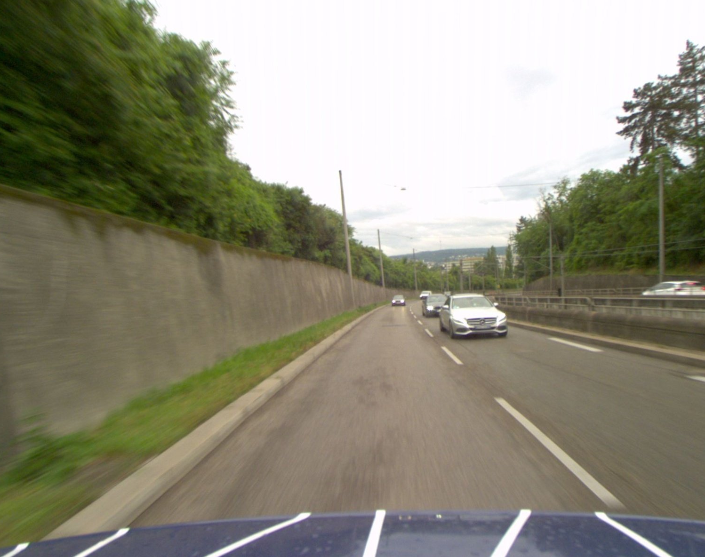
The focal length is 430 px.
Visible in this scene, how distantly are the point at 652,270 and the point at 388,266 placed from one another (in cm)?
4220

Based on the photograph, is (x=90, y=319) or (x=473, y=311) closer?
(x=90, y=319)

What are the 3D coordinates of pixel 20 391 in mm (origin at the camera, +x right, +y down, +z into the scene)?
(-3052, 1057, 4154)

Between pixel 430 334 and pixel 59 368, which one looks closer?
pixel 59 368

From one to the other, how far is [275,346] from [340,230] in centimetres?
2875

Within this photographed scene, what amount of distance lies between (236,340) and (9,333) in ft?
18.2

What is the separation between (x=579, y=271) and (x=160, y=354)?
5689cm

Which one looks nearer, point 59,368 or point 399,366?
point 59,368

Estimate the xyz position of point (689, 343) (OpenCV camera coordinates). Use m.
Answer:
(6.71, 1.29, 8.00)

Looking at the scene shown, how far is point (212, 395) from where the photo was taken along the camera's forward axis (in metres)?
6.25

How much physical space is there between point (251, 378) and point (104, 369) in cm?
266

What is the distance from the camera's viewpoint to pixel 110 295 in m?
5.70

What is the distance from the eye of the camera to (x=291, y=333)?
47.5 ft

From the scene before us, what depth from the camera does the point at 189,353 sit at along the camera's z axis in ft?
24.5

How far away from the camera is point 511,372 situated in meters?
8.03

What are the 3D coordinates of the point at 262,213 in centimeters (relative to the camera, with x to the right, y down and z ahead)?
(-346, -251, 1722)

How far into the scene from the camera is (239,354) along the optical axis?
931cm

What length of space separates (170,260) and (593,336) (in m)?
10.5

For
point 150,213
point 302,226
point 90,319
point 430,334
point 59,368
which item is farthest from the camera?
point 302,226

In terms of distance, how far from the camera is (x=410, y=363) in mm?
9564

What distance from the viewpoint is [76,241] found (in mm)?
5272

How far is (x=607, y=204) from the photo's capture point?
5701 centimetres

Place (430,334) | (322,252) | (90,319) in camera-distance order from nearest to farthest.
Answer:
(90,319) < (430,334) < (322,252)
